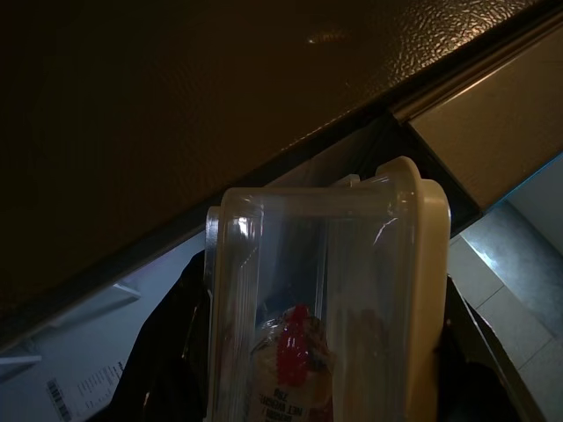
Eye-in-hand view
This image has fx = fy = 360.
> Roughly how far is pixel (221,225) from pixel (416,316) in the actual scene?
Close to 1.9 in.
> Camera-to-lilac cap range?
I can't spot any lilac cap.
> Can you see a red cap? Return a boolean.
True
